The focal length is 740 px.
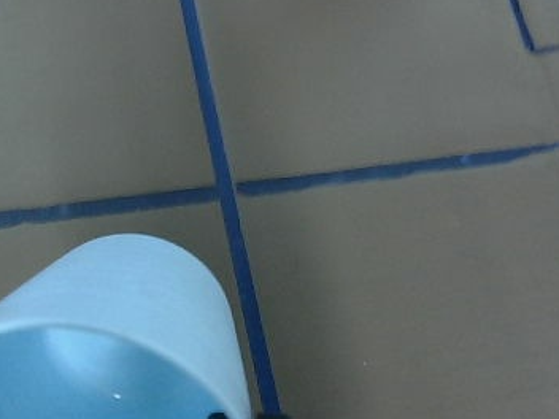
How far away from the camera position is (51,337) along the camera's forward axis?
20.3 centimetres

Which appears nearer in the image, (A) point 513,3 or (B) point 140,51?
(B) point 140,51

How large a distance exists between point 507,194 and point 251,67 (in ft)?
0.62

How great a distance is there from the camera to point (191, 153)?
45.1 centimetres

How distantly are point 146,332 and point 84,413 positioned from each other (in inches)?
2.92

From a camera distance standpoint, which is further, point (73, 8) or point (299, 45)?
point (299, 45)

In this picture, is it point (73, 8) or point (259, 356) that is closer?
point (259, 356)

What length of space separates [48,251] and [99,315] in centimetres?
28.2

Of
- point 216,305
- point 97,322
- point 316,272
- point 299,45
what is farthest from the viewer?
point 299,45

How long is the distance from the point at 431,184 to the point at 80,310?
37.8 centimetres

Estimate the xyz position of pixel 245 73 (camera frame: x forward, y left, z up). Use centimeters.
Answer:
(47.9, 2.2, 8.9)

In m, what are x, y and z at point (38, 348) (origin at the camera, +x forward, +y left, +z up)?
(0.197, 0.066, -0.038)

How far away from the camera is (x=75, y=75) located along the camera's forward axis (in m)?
0.44

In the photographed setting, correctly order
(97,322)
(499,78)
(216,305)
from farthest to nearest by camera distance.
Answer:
(499,78), (216,305), (97,322)

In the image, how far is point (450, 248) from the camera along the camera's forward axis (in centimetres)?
48.2

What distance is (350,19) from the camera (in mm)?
516

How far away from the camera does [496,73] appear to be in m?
0.54

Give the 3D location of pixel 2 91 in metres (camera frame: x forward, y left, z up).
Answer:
(0.428, 0.166, 0.071)

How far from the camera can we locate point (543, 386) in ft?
1.54

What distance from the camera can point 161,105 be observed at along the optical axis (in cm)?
45.5

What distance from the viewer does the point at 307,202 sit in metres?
0.46

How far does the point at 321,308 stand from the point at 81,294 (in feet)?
0.99

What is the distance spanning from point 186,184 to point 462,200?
183 millimetres
